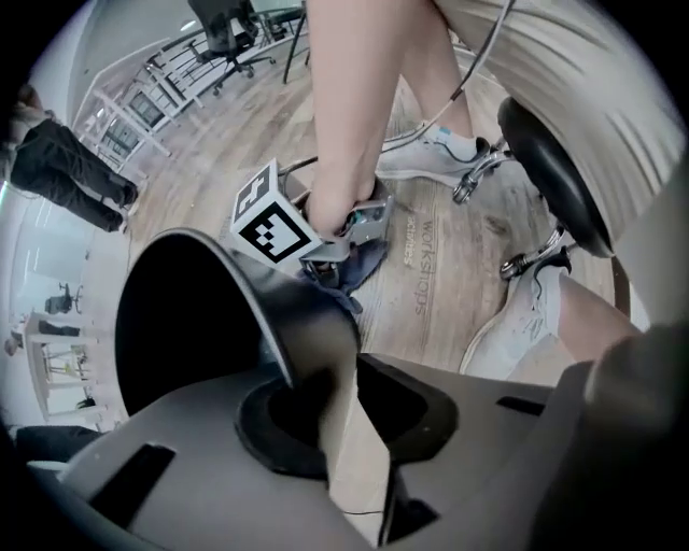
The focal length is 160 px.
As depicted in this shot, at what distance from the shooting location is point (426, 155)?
268 millimetres

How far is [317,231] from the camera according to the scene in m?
0.165

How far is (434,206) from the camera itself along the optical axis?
1.062ft

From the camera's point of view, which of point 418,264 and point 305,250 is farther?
point 418,264

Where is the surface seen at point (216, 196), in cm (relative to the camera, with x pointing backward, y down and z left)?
(-41.0, -25.1, 41.4)

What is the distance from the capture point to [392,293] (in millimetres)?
296

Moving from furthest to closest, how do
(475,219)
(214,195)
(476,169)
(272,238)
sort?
1. (214,195)
2. (475,219)
3. (476,169)
4. (272,238)

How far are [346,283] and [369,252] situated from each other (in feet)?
0.225

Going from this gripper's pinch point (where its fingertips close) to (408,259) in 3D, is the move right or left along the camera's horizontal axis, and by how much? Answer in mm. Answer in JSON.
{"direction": "right", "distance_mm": 114}

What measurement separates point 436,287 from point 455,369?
16.5 cm

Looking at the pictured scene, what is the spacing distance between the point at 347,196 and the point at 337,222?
2.8cm

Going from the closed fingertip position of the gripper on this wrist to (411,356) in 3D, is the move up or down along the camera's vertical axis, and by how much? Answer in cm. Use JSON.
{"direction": "down", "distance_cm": 9.7}

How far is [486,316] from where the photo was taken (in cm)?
26.2

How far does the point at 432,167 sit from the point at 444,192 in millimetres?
70

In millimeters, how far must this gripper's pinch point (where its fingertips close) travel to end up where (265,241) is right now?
125

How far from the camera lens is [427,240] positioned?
31.0cm

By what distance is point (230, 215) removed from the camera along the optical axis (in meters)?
0.380

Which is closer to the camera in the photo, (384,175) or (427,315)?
(427,315)

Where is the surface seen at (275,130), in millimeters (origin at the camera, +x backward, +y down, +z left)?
(-450, -526, 260)

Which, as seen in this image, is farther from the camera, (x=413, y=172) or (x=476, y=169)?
(x=413, y=172)

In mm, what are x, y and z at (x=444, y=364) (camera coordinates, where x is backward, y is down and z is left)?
(-255, 169, -183)

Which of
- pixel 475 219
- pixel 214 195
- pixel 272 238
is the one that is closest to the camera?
pixel 272 238

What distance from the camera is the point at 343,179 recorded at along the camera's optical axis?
145 mm

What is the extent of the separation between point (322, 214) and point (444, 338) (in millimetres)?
295

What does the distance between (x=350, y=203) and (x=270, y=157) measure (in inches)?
17.89

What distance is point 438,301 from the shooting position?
28.2 cm

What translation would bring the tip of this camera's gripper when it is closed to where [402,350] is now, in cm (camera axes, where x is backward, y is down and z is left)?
(-16.2, 8.5, -9.3)
